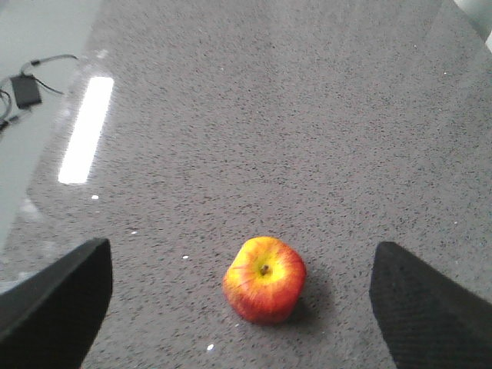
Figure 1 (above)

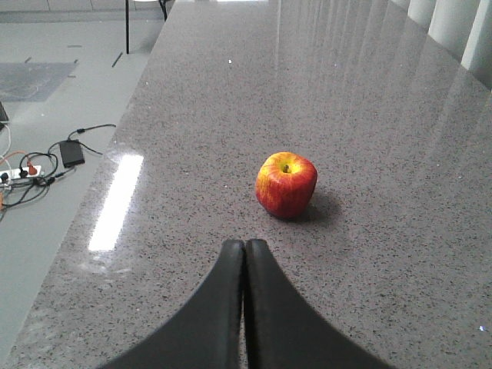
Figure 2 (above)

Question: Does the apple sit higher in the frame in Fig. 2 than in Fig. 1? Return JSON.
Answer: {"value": "yes"}

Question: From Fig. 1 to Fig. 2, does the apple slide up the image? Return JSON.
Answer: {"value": "yes"}

